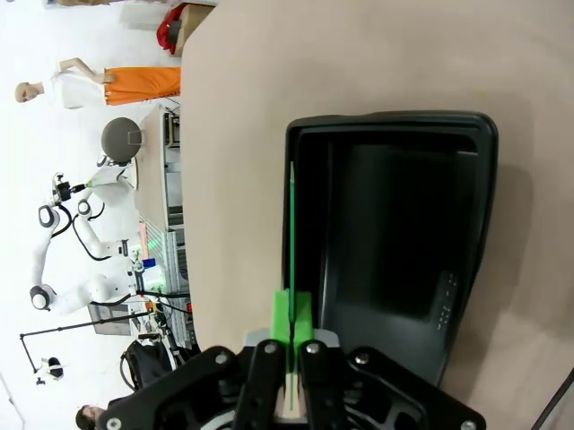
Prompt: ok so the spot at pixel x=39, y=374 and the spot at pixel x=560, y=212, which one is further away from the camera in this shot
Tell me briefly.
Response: It would be the spot at pixel x=39, y=374.

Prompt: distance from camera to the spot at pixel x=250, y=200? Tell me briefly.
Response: 33 cm, roughly.

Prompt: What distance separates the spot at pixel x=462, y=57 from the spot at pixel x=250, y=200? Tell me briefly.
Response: About 25 cm.

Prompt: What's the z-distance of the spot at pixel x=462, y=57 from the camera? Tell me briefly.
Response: Estimated at 13 cm.

